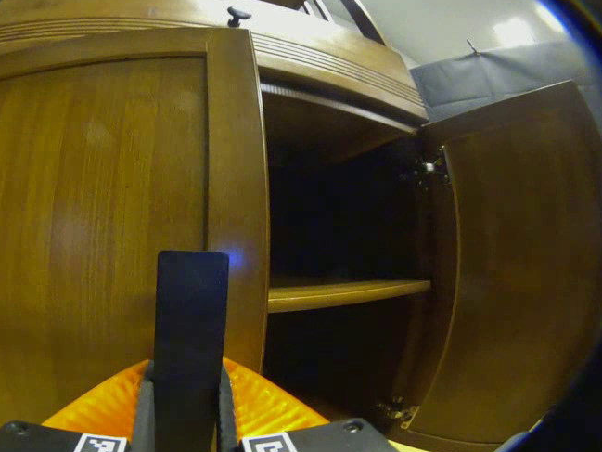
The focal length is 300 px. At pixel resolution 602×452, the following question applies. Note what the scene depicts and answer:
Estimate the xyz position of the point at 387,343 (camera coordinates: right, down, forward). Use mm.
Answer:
(152, 200, 425)

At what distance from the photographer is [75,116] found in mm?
138

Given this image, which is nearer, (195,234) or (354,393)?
(195,234)

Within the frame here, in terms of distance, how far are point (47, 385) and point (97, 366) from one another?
0.156 ft

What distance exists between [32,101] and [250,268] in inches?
7.95

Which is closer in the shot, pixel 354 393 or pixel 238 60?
pixel 238 60

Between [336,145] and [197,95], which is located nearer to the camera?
[197,95]

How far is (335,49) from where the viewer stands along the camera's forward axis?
0.316 metres

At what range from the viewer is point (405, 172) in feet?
1.374

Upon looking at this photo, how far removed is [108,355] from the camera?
133 millimetres

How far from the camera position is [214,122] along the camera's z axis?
17.0cm

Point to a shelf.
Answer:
[347,290]

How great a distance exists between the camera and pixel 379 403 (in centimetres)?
40.5

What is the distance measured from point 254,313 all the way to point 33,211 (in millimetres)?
155

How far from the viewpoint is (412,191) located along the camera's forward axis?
410mm

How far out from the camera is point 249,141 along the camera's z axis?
0.176 metres

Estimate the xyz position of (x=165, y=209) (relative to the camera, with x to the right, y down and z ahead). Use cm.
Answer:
(-7.6, -1.1, 15.6)

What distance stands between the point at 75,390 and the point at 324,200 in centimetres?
54.0
